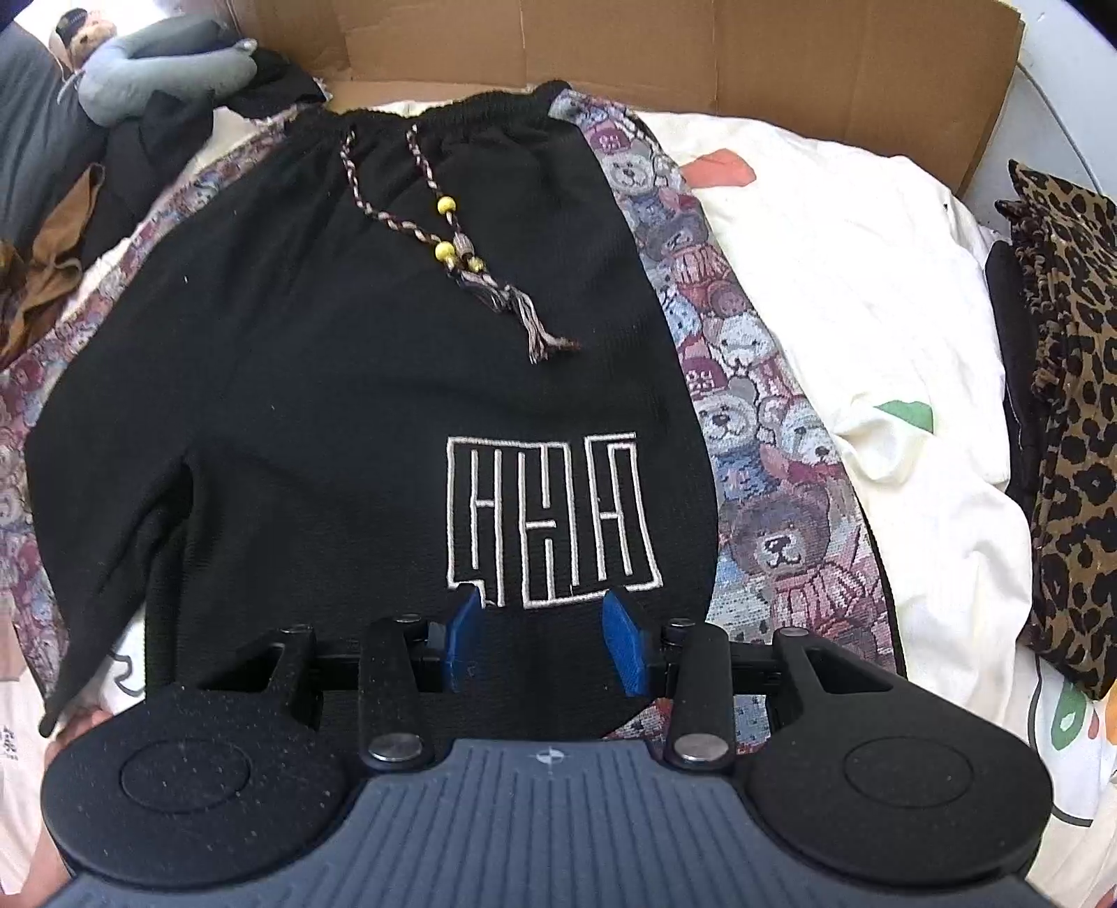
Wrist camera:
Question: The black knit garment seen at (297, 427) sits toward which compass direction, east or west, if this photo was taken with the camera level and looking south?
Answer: east

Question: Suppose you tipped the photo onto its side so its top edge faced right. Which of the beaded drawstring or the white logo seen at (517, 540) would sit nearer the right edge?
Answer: the beaded drawstring

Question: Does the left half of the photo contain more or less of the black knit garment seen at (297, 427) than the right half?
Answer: more

